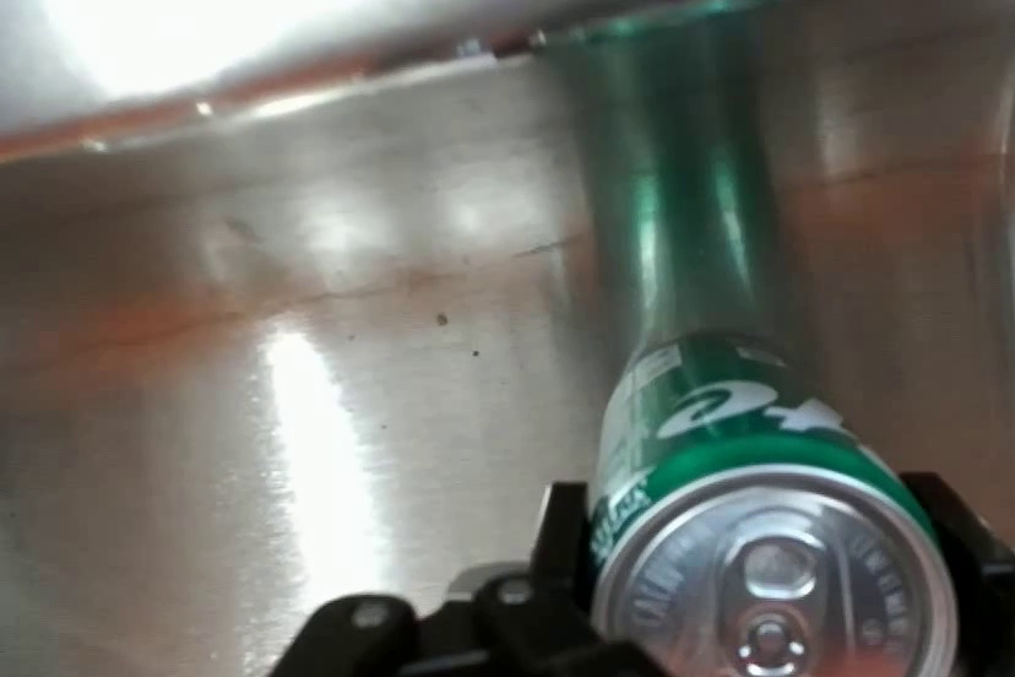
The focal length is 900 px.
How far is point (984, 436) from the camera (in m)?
0.215
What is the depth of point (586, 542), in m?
0.148
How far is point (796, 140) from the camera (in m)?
0.205
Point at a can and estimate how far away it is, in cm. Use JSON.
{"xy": [772, 578], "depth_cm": 13.5}
